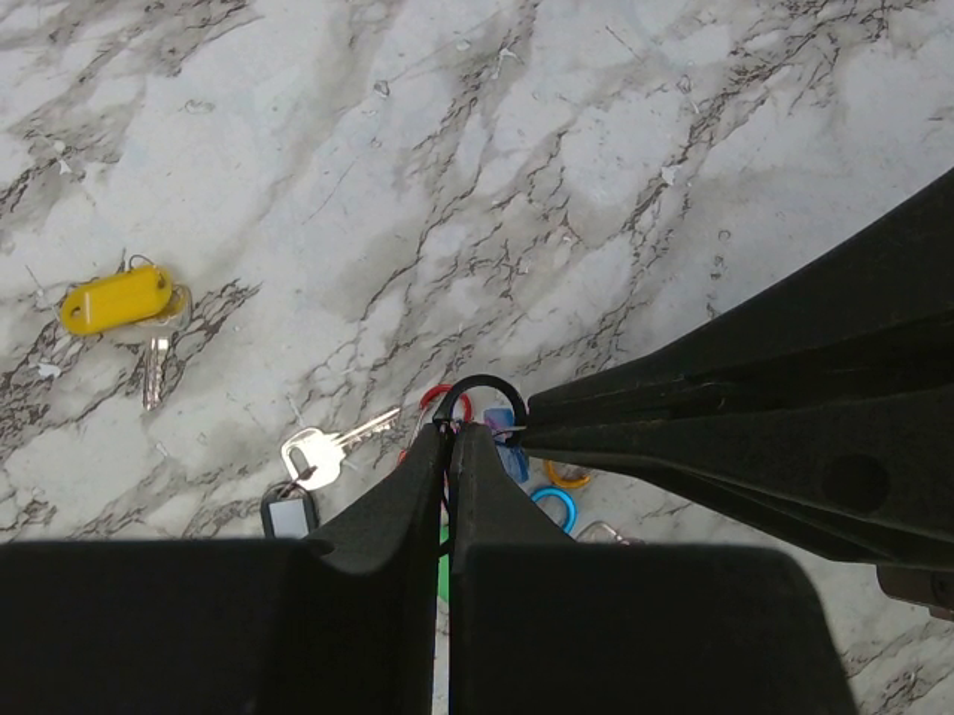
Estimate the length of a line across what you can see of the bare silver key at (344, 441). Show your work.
Real size ≈ 5.0 cm
Endpoints: (288, 470), (396, 416)
Size in pixels = √((396 − 288)² + (470 − 416)²) = 121 px
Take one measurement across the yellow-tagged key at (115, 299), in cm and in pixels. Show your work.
Real size ≈ 2.1 cm
Endpoints: (109, 277), (123, 324)
Size in pixels = √((123 − 109)² + (324 − 277)²) = 49 px
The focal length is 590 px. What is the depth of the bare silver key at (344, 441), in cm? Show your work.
Distance from the camera = focal length × real size ÷ size in pixels = 590 × 5.0 ÷ 121 = 24.4 cm
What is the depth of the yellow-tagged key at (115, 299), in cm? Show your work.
Distance from the camera = focal length × real size ÷ size in pixels = 590 × 2.1 ÷ 49 = 25.3 cm
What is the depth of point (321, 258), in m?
0.250
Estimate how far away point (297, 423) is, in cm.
24.6
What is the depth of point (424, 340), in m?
0.251
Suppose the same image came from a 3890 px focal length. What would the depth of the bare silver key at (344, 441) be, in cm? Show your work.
Distance from the camera = focal length × real size ÷ size in pixels = 3890 × 5.0 ÷ 121 = 160.7 cm
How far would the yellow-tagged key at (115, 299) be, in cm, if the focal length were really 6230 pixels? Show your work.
Distance from the camera = focal length × real size ÷ size in pixels = 6230 × 2.1 ÷ 49 = 267.0 cm
